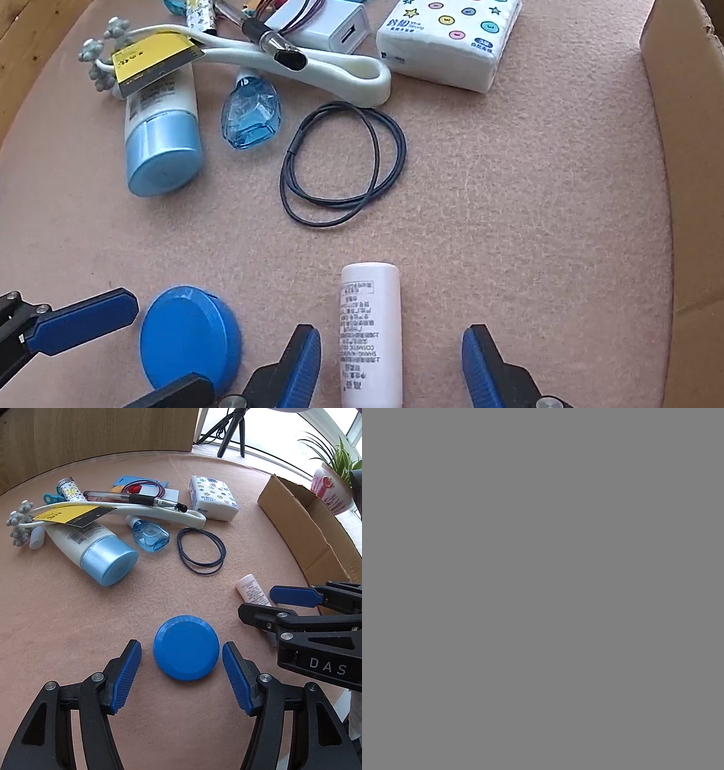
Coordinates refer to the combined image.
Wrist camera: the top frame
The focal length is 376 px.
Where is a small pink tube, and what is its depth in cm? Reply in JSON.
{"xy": [370, 356], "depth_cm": 11.7}
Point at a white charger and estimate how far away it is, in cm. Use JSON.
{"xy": [336, 27], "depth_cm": 16.1}
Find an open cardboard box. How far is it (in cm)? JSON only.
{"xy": [708, 193], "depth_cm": 9.2}
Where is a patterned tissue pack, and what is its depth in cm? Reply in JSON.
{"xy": [451, 26], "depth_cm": 14.0}
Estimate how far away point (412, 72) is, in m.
0.16
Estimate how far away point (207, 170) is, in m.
0.17
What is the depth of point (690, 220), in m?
0.11
